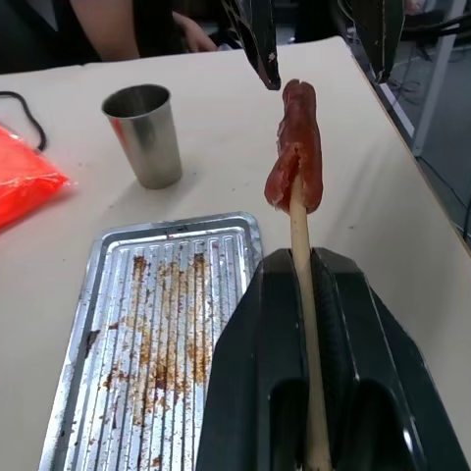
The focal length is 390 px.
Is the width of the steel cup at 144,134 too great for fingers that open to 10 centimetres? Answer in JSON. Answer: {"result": false}
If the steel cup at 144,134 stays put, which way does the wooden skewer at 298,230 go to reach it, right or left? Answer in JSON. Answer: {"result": "left"}
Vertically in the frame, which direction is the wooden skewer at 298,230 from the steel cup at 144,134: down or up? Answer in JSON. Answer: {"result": "down"}
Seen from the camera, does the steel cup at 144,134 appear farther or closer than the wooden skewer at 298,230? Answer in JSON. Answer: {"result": "farther"}
